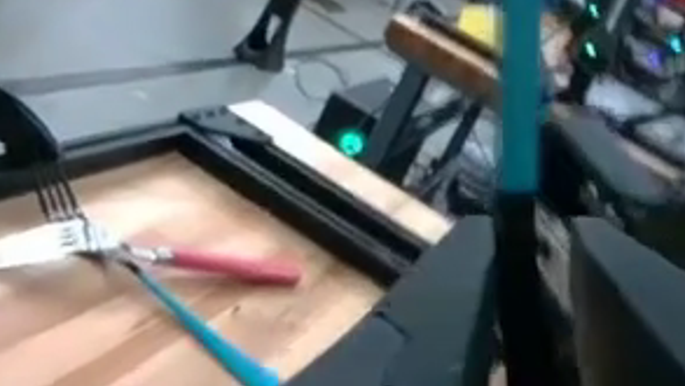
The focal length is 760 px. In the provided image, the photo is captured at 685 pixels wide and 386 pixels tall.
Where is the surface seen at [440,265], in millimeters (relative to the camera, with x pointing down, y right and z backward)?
(8, 11, -86)

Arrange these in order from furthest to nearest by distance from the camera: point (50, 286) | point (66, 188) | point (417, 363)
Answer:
point (66, 188) > point (50, 286) > point (417, 363)

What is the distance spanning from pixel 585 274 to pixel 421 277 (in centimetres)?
2.2

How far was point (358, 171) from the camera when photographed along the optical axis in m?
0.754

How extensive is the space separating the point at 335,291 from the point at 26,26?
280.0 cm

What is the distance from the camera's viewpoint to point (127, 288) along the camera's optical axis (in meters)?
0.469

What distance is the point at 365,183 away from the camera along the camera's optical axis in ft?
2.391

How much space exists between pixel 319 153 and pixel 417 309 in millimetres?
670

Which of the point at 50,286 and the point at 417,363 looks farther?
the point at 50,286

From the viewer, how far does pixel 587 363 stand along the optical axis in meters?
0.091

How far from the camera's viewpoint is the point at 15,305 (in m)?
0.423

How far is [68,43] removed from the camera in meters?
3.047

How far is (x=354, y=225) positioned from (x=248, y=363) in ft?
0.646

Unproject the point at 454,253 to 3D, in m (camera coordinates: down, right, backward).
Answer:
(0.007, 0.014, -0.090)

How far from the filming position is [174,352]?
1.440 ft

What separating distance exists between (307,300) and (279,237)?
0.074 meters

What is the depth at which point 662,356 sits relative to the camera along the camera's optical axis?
0.221 feet

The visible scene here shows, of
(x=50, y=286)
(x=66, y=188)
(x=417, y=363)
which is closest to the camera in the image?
(x=417, y=363)

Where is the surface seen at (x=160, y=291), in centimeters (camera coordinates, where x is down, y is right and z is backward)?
(5.6, -10.3, -47.3)

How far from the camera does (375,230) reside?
0.633 metres

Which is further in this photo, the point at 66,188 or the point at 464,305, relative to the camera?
the point at 66,188

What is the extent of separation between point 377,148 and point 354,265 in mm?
1199
